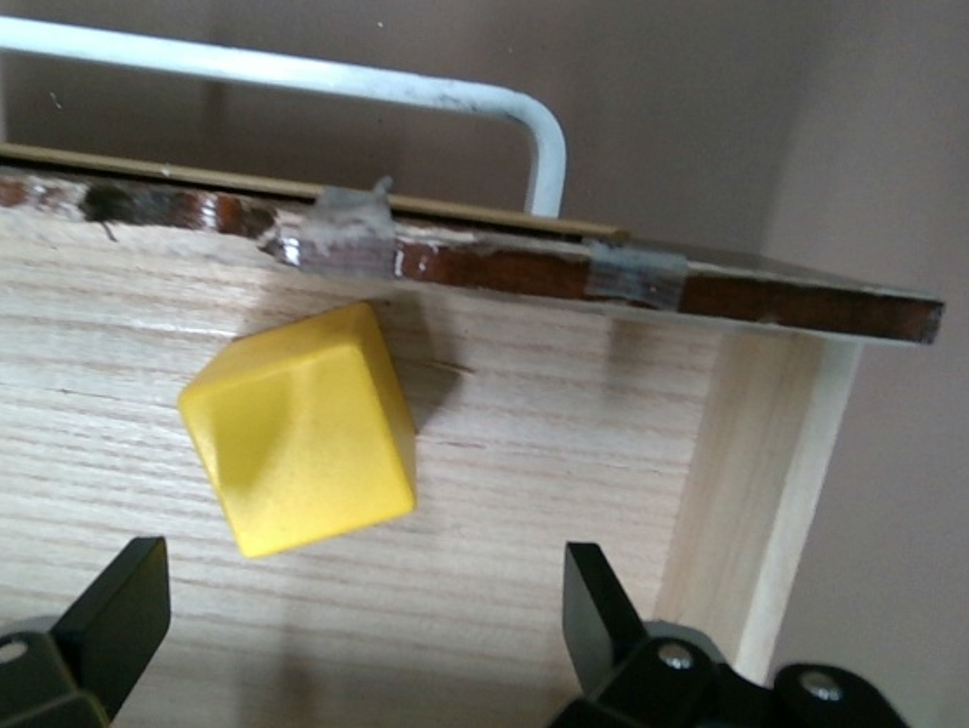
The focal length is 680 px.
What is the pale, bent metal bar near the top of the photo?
A drawer handle
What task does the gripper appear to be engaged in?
The gripper appears to be either reaching to pick up a block from a drawer or releasing it there.
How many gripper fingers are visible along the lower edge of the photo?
Two gripper fingers are visible.
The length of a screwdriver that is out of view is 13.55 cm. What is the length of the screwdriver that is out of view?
The length of the screwdriver is 13.55 cm.
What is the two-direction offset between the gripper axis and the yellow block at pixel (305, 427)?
Left: 0.7 in, up: 1.2 in
